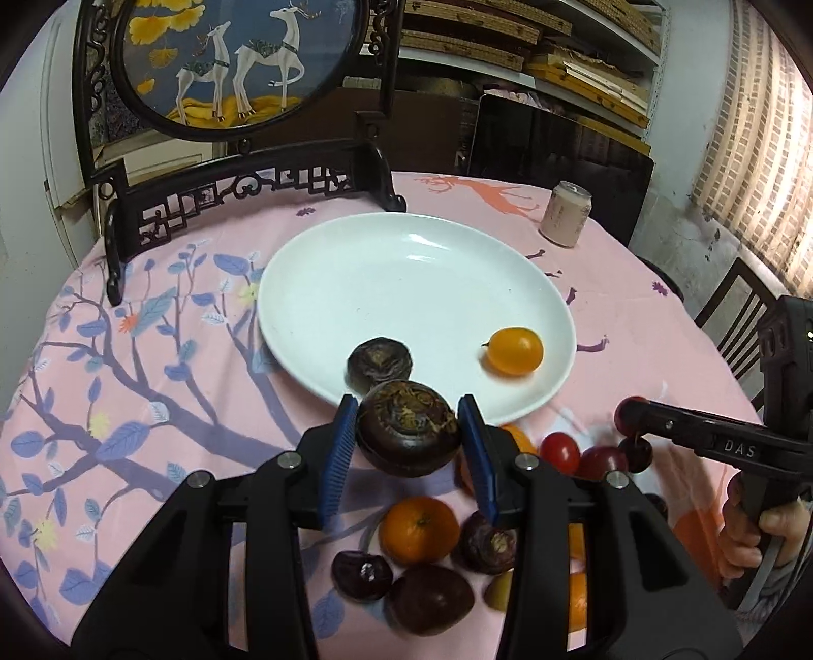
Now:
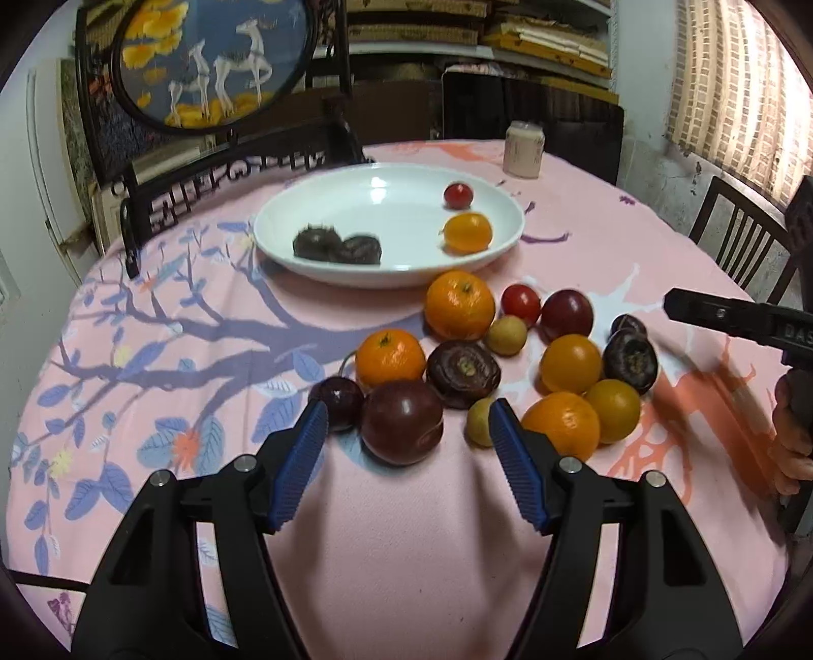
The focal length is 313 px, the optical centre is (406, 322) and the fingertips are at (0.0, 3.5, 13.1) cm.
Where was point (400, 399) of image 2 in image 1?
[434, 594]
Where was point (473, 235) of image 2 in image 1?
[522, 358]
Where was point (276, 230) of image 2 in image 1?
[284, 299]
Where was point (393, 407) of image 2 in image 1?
[426, 598]
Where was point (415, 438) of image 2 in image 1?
[444, 623]
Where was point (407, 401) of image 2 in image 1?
[441, 596]
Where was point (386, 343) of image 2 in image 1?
[422, 525]
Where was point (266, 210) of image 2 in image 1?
[275, 262]
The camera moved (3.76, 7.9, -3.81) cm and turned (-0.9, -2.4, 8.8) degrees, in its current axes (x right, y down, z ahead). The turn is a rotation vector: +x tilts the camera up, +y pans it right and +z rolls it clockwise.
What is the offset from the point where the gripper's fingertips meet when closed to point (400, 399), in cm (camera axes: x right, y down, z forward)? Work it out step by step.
In image 1: (434, 594)
Lens distortion: too large to triangulate
Depth by eye ≈ 13.0 cm
Right of the camera = (x − centre x) × depth ÷ focal length = (400 − 406) × 13.0 ÷ 313 = -0.2 cm
Down from the camera = (y − centre y) × depth ÷ focal length = (399 − 322) × 13.0 ÷ 313 = 3.2 cm
Offset = (right, down, depth) − fingertips = (-0.2, 3.2, 13.0) − (0.0, 3.5, 13.1) = (-0.2, -0.3, -0.1) cm
Between the fingers? yes
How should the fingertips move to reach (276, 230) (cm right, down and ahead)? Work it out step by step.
In image 1: (284, 299)
Lens distortion: too large to triangulate
Depth by eye ≈ 27.0 cm
Right of the camera ≈ -12.3 cm
Down from the camera ≈ -8.7 cm
Offset = (right, down, depth) − fingertips = (-12.3, -8.7, 27.0) − (0.0, 3.5, 13.1) = (-12.3, -12.2, 13.9) cm
Between the fingers? no
